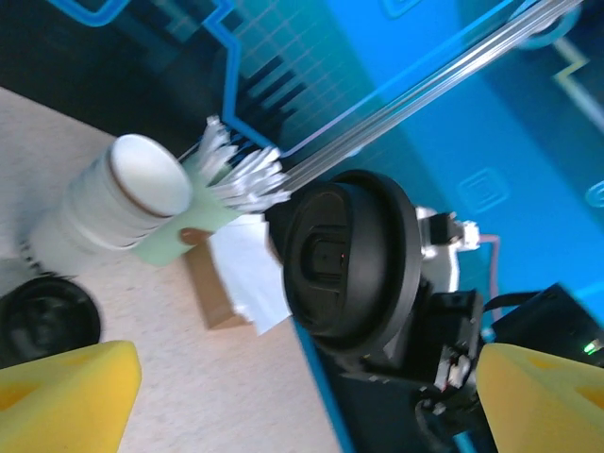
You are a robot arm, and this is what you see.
The camera sees the spot at pixel (420, 292) at a depth of 23.4 cm.
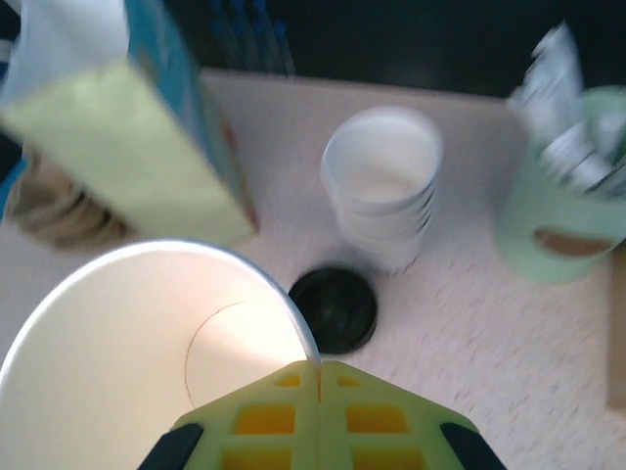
The camera sees the spot at pixel (383, 136) at a depth of 30.3 cm.
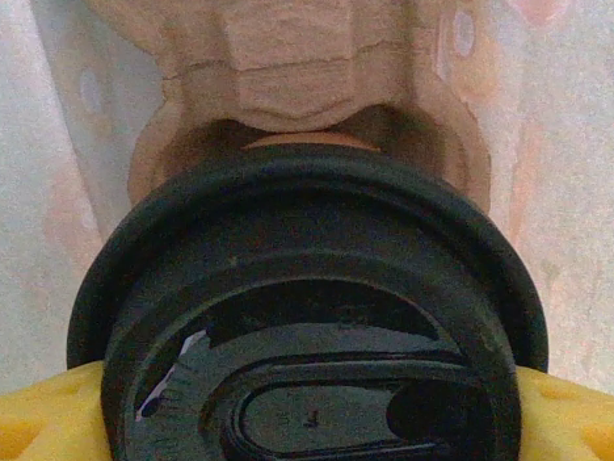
The camera sees the spot at pixel (13, 339) at a depth of 19.7 cm.
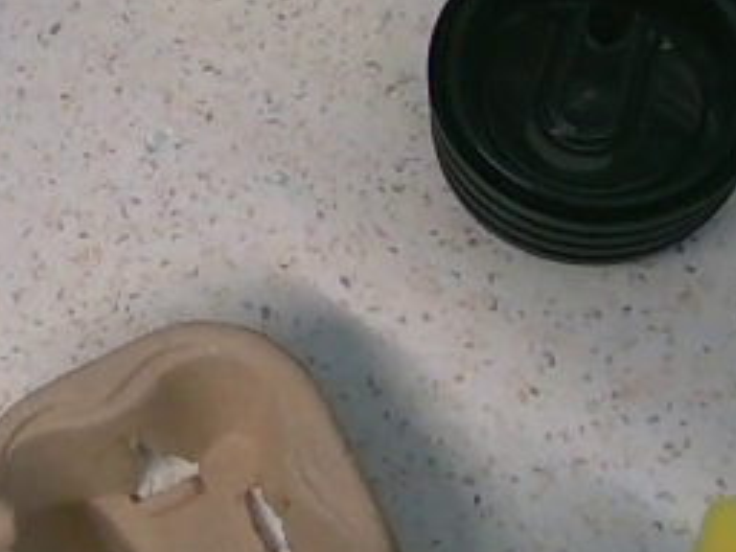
The camera sees the spot at pixel (136, 102) at a depth of 38.4 cm.
